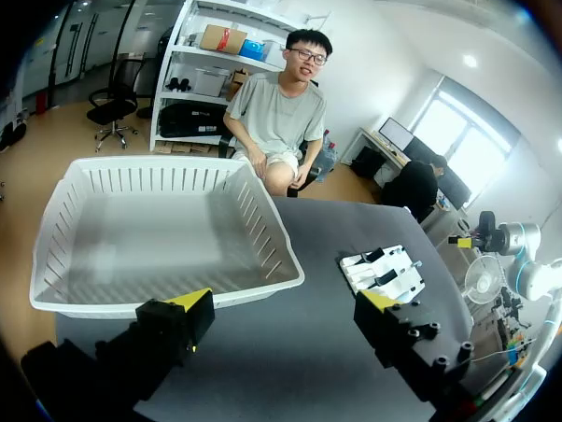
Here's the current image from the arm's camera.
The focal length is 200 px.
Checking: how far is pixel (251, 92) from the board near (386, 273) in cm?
My estimate is 80.0 centimeters.
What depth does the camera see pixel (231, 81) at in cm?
133.3 centimeters.
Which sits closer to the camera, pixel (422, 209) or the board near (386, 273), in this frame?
The board near (386, 273) sits closer.
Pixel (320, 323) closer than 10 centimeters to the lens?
no
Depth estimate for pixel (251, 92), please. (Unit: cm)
71.2 centimeters or so.
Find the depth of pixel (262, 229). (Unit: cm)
Looks like 29.6 centimeters.
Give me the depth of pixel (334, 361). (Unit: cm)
Maybe 21.9 centimeters.
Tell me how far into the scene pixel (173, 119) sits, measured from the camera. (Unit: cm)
It's roughly 142.1 centimeters from the lens.
